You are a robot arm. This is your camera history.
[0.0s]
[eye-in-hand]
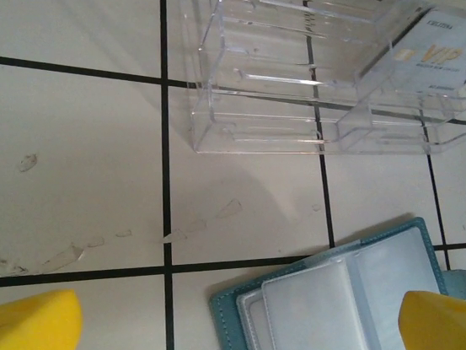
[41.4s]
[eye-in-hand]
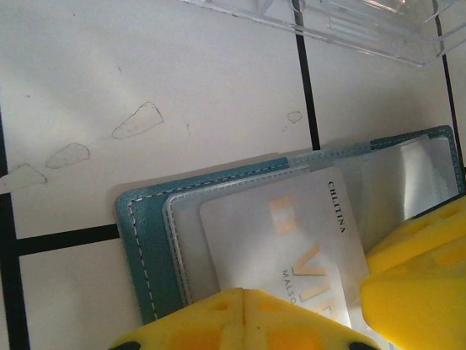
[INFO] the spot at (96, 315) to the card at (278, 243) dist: 5 centimeters
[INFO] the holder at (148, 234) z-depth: 9 centimeters
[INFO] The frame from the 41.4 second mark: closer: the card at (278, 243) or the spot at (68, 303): The spot at (68, 303)
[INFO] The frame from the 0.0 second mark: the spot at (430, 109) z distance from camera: 26 centimeters
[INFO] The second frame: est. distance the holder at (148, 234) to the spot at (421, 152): 12 centimeters
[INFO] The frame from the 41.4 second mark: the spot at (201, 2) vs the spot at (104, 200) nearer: The spot at (104, 200)
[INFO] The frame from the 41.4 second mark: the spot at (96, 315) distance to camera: 8 centimeters
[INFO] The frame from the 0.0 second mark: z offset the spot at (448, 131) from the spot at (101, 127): 10 centimeters
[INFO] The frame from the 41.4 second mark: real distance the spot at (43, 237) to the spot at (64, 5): 6 centimeters
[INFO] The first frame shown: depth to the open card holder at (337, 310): 18 centimeters
